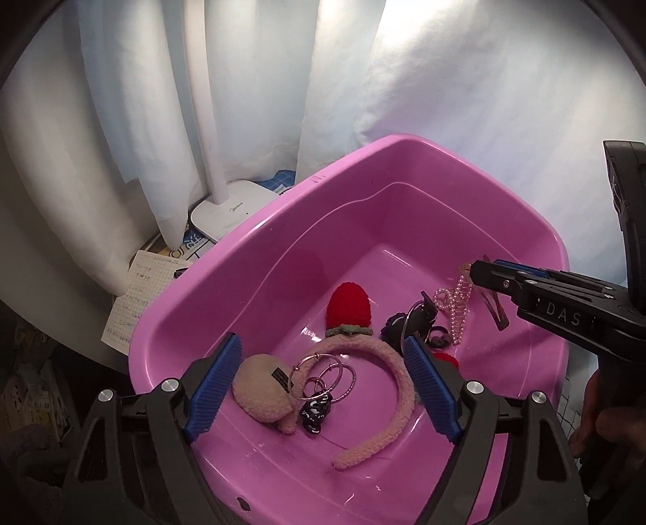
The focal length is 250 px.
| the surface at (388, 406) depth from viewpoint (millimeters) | 263 |
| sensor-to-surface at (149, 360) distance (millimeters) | 106 |
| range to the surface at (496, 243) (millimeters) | 263 |
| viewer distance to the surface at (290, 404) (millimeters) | 217 |
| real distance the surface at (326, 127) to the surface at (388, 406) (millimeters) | 391 |
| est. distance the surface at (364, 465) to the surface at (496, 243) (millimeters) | 317 |
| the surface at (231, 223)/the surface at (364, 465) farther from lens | surface at (231, 223) |
